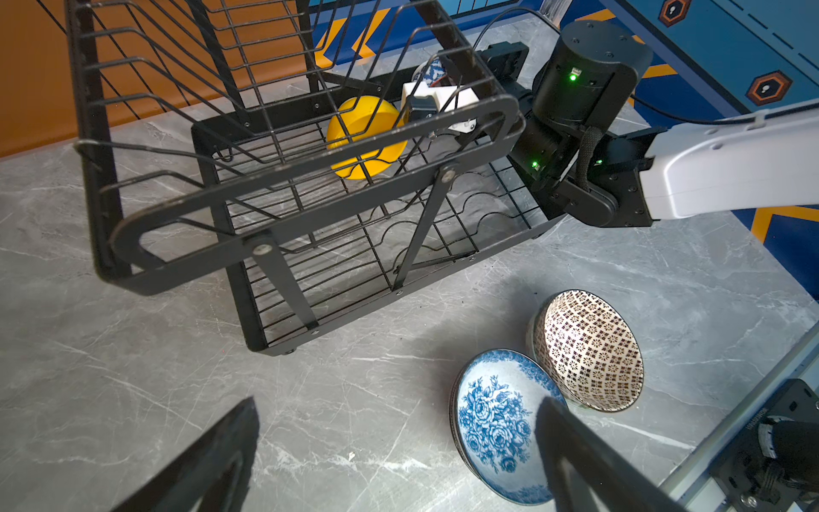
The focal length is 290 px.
Compared with the blue-patterned bowl near (x=501, y=388), is the gripper farther left? Answer yes or no.

Yes

Is the dish rack near (x=234, y=196) left or right of the fingertips from this viewpoint?

Left

With respect to the blue-patterned bowl near (x=501, y=388), where is the dish rack near (x=234, y=196) in depth from the camera: farther or closer?

Closer

To be placed on the blue-patterned bowl near (x=501, y=388), does the dish rack near (x=234, y=196) have to go down or up in the frame?

Down

